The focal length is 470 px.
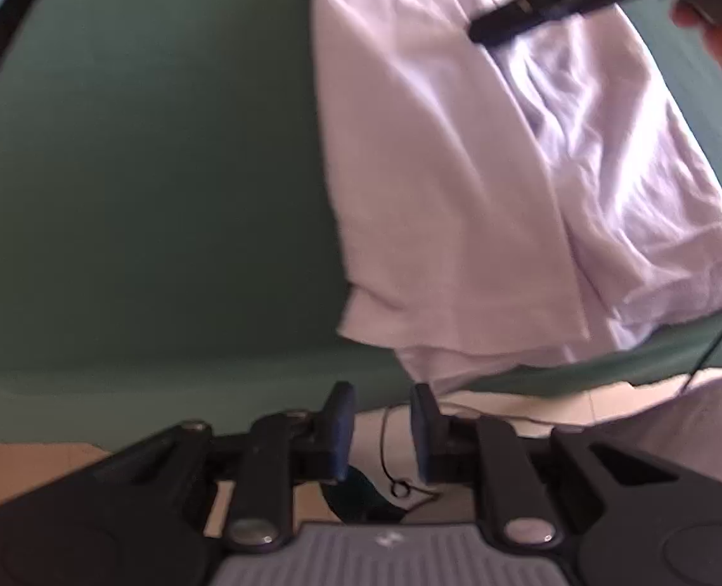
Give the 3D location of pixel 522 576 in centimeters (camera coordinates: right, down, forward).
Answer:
(2.1, 3.8, 5.2)

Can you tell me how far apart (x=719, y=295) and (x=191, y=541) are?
0.821 feet

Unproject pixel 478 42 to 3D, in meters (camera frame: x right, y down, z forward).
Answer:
(0.063, -0.138, 0.226)

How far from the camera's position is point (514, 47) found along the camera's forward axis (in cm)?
24.0

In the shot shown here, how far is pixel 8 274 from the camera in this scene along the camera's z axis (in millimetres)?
202

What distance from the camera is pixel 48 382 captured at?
0.186m

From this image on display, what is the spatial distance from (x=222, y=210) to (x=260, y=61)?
0.335ft

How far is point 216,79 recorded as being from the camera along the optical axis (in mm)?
243

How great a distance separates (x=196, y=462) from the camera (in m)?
0.083

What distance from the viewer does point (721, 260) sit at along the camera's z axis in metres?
0.190

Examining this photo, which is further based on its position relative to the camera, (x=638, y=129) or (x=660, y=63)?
(x=660, y=63)

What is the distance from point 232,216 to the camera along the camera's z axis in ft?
0.695

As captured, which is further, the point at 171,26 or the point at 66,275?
the point at 171,26

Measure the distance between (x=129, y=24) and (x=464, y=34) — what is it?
23.3 cm

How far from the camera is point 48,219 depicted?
0.697 feet

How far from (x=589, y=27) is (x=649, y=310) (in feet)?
0.659

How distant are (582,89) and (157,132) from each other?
0.243 meters

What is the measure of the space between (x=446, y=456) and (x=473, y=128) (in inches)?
6.62

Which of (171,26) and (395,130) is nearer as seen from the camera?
(395,130)

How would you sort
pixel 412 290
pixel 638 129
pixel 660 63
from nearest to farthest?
pixel 412 290 < pixel 638 129 < pixel 660 63

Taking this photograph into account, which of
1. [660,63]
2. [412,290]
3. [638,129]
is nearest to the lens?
[412,290]

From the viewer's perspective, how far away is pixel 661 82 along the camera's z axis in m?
0.231

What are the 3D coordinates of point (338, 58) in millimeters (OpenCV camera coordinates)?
(-14, -126, 230)
